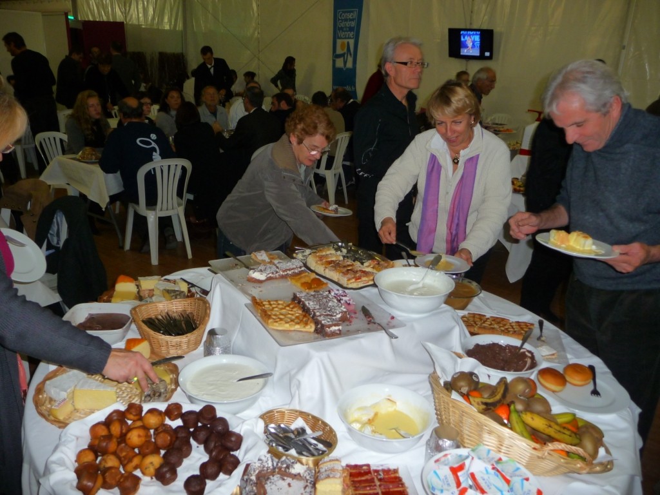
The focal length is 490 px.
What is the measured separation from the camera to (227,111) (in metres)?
8.45

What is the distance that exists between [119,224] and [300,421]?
215 inches

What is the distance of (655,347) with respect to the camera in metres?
2.01

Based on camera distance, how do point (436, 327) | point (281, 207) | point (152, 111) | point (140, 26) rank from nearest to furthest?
point (436, 327)
point (281, 207)
point (152, 111)
point (140, 26)

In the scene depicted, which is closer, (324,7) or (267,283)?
(267,283)

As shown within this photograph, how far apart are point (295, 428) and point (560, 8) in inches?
305

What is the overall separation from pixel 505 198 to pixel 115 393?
1.85 m

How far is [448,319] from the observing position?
172 centimetres

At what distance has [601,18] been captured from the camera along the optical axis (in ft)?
22.1

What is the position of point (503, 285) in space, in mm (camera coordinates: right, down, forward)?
(1698, 370, 4797)

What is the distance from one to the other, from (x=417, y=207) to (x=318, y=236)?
21.6 inches

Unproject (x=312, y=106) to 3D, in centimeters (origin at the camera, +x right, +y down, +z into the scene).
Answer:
(-10, -79, 274)

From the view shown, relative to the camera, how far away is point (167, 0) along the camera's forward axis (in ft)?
42.5

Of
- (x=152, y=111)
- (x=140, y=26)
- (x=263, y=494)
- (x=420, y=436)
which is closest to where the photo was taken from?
(x=263, y=494)

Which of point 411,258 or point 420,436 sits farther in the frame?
point 411,258

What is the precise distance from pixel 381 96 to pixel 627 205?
179cm

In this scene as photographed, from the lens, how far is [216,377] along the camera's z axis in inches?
63.1

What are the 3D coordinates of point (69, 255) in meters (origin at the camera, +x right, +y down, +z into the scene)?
(-1.47, 0.05, 2.76)

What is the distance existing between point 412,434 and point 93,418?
90 centimetres

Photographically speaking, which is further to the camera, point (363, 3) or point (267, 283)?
point (363, 3)

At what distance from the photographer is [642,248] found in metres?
1.74

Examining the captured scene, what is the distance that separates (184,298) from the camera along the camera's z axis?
6.82ft

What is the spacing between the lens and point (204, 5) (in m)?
12.4
